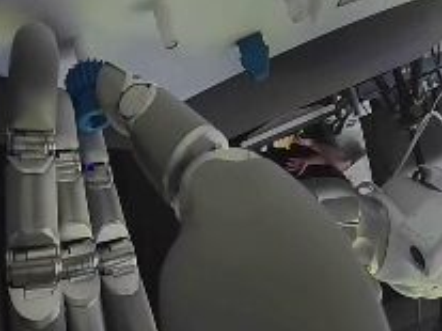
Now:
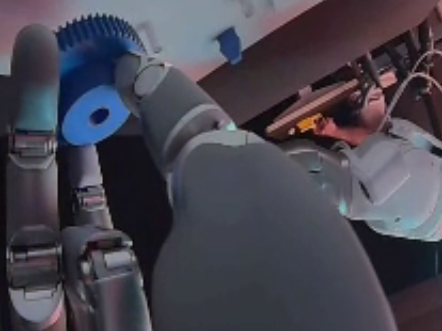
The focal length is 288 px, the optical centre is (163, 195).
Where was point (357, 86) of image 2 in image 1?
[333, 111]
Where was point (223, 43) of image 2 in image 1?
[244, 51]
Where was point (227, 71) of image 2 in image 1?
[230, 86]
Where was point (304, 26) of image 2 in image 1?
[326, 46]
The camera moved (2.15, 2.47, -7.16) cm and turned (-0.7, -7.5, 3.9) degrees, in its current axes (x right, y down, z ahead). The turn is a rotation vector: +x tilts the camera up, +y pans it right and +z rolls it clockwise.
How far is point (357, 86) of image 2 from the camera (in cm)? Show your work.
Same point in image 1: (333, 111)
Lens distortion: too large to triangulate
Estimated depth ~ 131.8 cm
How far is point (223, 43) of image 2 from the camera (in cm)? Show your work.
Same point in image 1: (244, 51)
Lens distortion: too large to triangulate
Estimated depth ~ 24.9 cm
